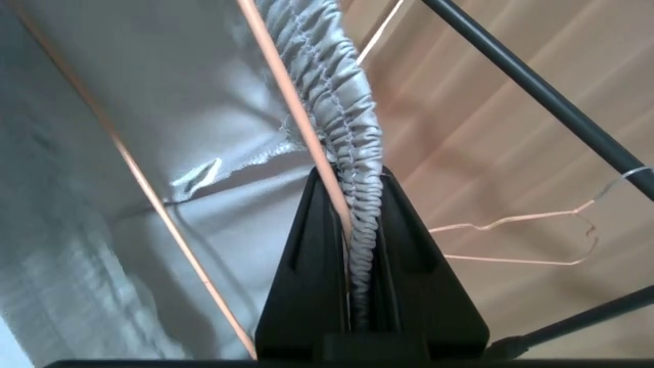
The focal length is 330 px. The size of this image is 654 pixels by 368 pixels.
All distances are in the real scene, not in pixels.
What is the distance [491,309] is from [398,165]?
0.484m

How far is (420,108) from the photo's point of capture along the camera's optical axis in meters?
0.713

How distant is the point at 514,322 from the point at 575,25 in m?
0.731

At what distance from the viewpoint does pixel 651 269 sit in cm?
65.9

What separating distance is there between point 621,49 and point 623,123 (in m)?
0.124

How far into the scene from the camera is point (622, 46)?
0.517 metres

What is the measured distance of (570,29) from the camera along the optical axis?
532mm

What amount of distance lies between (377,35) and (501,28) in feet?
0.742

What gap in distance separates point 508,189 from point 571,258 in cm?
20.7

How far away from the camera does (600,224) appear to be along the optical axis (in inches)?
25.55

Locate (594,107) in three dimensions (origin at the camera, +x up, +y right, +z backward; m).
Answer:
(0.134, 0.470, -0.569)

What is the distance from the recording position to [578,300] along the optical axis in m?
0.764

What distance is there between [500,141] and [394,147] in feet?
0.735

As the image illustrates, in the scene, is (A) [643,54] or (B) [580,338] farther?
(B) [580,338]

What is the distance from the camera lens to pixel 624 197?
2.008 ft

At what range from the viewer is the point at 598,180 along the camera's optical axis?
621 mm

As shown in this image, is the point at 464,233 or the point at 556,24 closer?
the point at 556,24

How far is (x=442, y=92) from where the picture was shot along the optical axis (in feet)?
2.212

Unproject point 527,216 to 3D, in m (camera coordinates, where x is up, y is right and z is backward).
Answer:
(-0.069, 0.444, -0.717)

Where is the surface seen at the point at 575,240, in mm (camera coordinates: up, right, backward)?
(-117, 527, -684)
